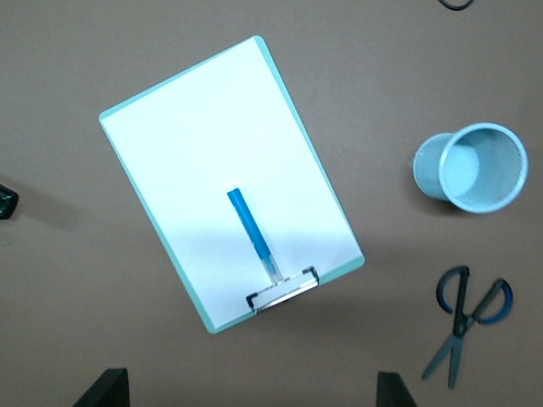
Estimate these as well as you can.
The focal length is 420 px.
the spot at pixel [510, 70] range from camera (cm) ... 50.7
the spot at pixel [219, 321] z distance from camera (cm) ... 54.0
range to the marker at [251, 232] (cm) ... 51.9
